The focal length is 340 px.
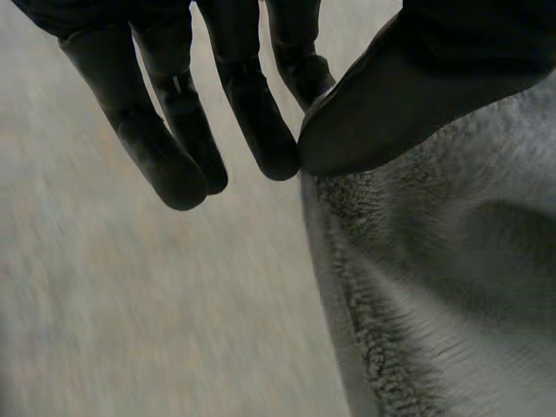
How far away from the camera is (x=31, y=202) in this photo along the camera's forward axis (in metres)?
0.581

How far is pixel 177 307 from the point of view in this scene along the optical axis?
572 mm

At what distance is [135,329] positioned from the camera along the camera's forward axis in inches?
22.02

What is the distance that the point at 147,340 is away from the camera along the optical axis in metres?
0.558

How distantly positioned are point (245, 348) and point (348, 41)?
61.3cm

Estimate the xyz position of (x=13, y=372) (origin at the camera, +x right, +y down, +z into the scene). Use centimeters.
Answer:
(-41.7, 25.3, 53.2)

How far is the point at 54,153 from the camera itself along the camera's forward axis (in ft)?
1.966

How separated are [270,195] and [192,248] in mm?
167

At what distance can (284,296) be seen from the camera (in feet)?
1.942

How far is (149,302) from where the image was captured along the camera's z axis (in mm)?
569

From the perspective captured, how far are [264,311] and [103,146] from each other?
0.409 meters

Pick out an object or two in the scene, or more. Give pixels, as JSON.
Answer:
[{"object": "towel", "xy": [435, 286]}]

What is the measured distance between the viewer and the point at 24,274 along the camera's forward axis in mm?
560

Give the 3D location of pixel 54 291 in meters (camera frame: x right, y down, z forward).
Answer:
(-0.371, 0.132, 0.559)

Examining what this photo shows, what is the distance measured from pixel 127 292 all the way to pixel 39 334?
0.488ft
